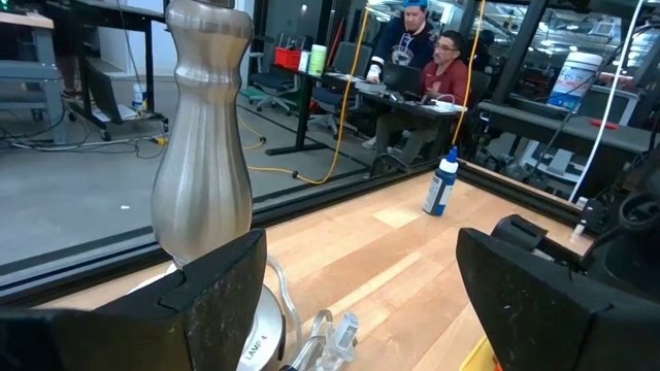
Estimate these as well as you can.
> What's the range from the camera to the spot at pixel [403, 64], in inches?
90.5 inches
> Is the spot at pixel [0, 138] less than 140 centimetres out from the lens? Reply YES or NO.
NO
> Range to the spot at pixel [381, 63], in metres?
2.299 metres
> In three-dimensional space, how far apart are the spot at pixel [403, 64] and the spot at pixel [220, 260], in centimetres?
244.1 centimetres
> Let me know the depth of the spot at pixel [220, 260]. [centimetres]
8.1 centimetres
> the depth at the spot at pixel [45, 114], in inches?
100.7 inches
